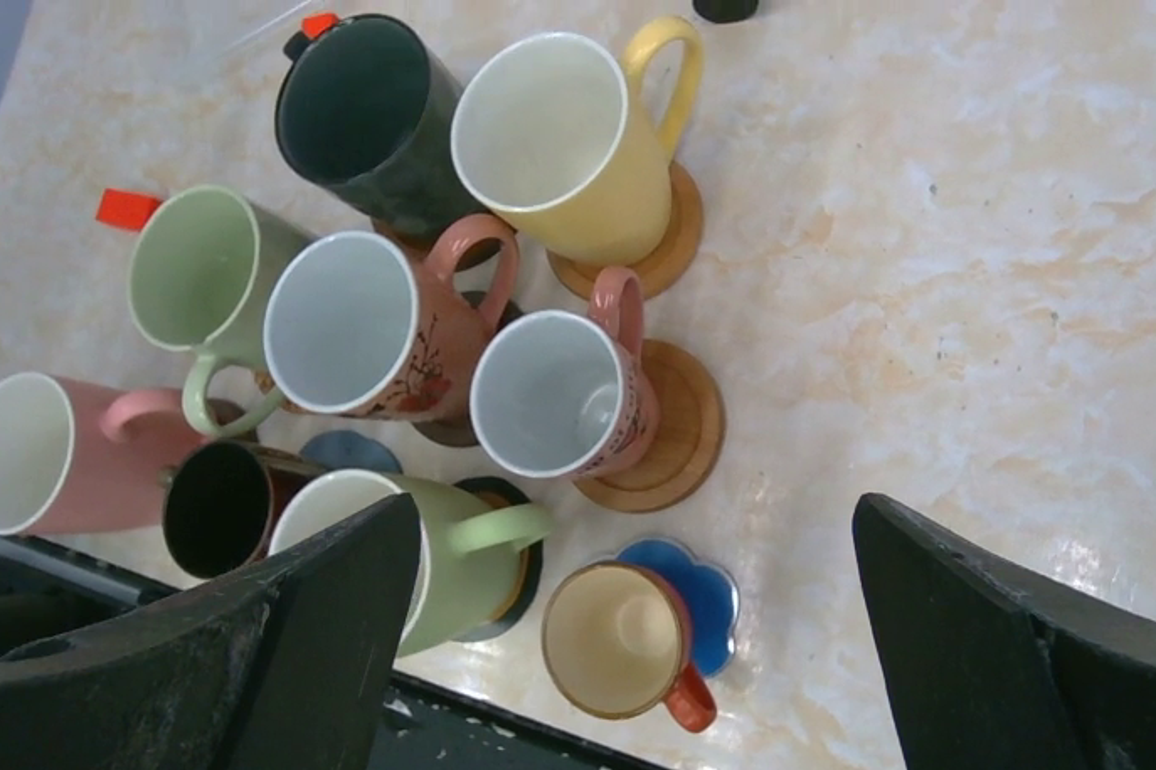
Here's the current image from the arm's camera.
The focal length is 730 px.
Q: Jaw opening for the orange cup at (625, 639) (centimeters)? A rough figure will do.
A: I'd estimate 7 cm.
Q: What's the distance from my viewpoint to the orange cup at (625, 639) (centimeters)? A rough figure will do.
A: The camera is 32 cm from the orange cup at (625, 639).
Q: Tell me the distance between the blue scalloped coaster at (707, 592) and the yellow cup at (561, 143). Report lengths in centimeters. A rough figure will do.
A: Roughly 23 cm in a straight line.
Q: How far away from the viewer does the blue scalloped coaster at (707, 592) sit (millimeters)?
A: 355 mm from the camera.
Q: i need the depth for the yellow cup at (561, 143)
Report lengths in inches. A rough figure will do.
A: 14 in or so.
